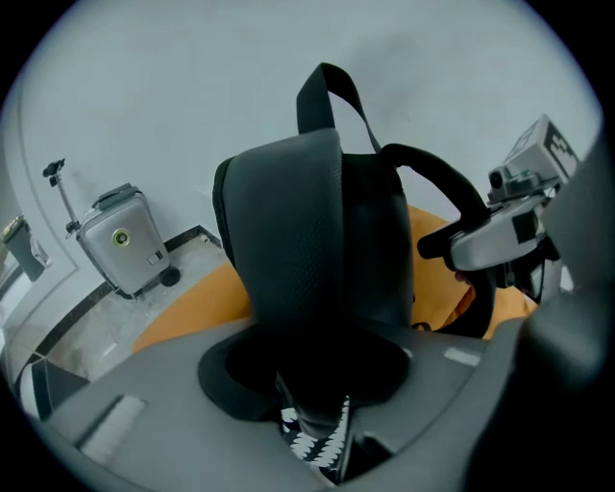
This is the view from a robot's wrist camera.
the depth at the spot at <199, 241>, in centimetres? No need to be exact. Number only.
100

the depth at the spot at <193, 262>, in centimetres? No need to be exact. Number only.
86

the depth at the spot at <415, 252>, in centimetres? No need to be exact. Number only.
31

